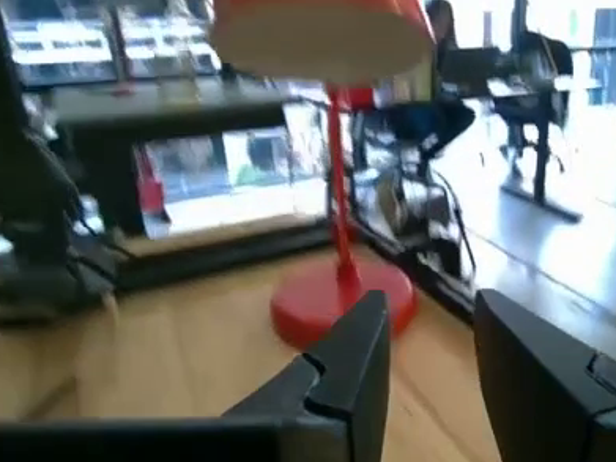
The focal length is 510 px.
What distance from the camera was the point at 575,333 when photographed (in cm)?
184.1

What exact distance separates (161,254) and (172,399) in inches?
10.78

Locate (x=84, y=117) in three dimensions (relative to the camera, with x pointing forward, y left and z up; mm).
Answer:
(945, 379, 196)

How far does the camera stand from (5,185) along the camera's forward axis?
0.525 metres

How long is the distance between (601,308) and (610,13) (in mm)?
3305

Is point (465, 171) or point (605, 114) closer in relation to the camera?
point (465, 171)

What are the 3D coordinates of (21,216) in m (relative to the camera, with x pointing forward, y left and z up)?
(0.546, 0.275, 0.014)

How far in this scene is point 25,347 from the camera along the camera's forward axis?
53.1 cm

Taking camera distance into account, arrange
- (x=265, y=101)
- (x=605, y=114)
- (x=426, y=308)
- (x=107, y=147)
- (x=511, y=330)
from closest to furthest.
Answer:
1. (x=511, y=330)
2. (x=426, y=308)
3. (x=107, y=147)
4. (x=265, y=101)
5. (x=605, y=114)

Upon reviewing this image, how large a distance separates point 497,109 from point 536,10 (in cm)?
121.6

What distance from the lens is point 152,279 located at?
62.2cm

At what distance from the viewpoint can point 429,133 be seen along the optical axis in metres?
3.065

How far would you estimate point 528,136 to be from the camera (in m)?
3.329

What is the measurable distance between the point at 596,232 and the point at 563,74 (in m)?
1.053

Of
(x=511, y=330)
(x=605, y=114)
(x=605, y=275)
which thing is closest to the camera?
(x=511, y=330)

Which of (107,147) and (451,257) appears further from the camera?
(107,147)

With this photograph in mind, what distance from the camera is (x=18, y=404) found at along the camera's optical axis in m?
0.452

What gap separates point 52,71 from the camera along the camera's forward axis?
3.420m

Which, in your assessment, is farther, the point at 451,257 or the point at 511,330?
the point at 451,257

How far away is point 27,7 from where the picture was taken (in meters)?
3.287

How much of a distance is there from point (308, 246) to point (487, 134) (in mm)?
3283

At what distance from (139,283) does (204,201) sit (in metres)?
2.942

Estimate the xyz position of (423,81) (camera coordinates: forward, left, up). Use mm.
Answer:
(2391, -554, 720)
